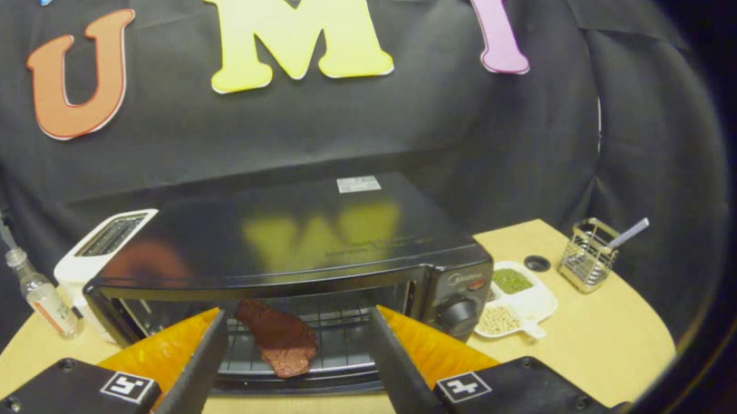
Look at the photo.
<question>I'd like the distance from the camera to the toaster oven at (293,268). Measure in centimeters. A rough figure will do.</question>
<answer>Around 19 cm.</answer>
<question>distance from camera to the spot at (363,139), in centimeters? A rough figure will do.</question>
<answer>The depth is 55 cm.</answer>
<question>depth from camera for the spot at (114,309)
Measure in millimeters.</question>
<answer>The camera is 162 mm from the spot at (114,309).</answer>
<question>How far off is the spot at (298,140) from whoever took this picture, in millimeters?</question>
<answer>I'd estimate 519 mm.</answer>
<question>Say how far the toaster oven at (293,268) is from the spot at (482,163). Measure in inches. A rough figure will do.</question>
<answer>23 in</answer>
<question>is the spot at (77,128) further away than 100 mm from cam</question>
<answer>Yes</answer>
